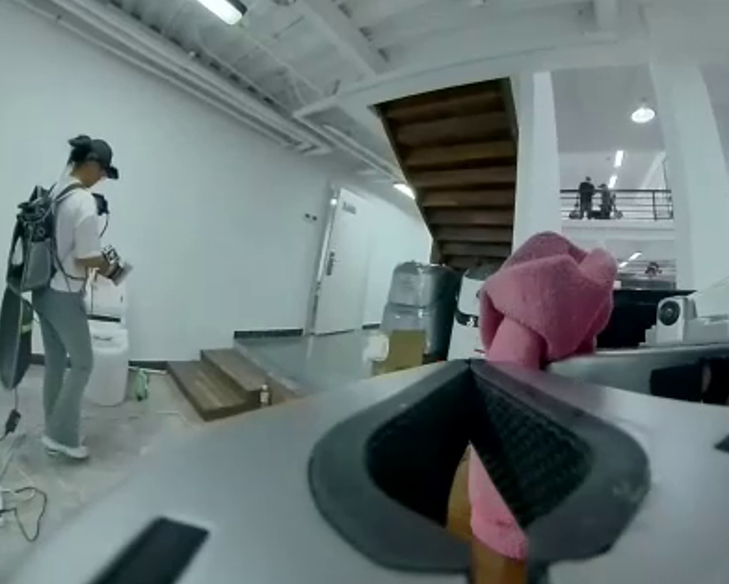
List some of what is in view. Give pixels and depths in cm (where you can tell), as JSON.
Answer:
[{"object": "cloth", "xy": [551, 294], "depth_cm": 9.5}, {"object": "person", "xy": [67, 294]}]

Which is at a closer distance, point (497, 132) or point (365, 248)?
point (497, 132)

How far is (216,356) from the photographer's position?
2911 millimetres

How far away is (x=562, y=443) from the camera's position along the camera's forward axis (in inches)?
2.42

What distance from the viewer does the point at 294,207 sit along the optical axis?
3.573 meters

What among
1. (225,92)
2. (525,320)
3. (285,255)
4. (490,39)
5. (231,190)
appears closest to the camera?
(525,320)

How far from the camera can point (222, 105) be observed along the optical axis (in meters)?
2.497

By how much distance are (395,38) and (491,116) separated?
1055mm

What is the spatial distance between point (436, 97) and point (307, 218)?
2.291 metres

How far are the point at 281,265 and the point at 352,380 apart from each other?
67.27 inches

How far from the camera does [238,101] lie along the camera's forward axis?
7.872 feet

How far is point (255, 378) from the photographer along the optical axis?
2547mm

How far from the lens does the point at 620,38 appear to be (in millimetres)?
715

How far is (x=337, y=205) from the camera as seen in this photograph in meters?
3.985

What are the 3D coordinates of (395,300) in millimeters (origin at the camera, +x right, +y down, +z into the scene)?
(299, 88, 2872)

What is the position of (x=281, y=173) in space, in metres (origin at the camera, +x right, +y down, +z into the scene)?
(-1.068, -1.373, 3.342)

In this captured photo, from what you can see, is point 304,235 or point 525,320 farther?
point 304,235

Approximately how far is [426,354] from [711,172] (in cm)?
252.9
